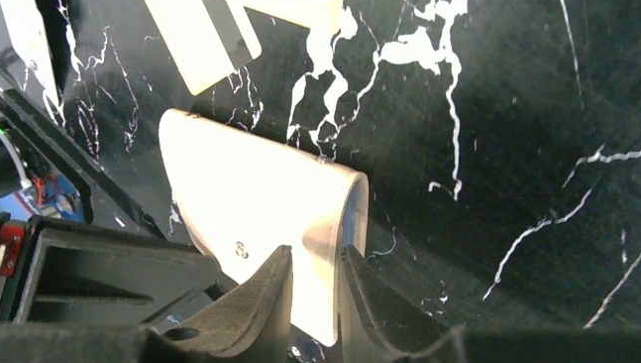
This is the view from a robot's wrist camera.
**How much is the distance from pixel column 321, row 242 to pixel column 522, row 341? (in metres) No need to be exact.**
Close to 0.12 m.

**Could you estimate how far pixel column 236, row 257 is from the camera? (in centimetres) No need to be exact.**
Looks like 20 cm.

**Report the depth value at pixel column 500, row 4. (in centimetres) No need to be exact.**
It's 11 cm away.

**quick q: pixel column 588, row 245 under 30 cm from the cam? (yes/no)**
yes

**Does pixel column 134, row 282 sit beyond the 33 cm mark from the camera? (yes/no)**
no

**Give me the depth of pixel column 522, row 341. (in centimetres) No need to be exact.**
4 cm from the camera.

